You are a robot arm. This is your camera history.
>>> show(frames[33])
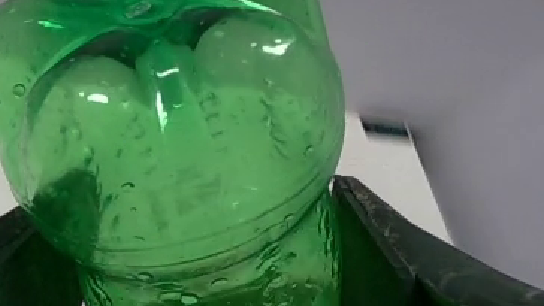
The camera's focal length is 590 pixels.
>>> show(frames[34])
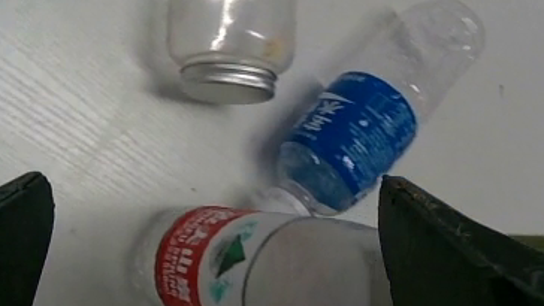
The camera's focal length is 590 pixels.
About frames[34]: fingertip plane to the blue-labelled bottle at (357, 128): 5.3 inches.
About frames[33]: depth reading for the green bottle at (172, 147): 3.7 inches.
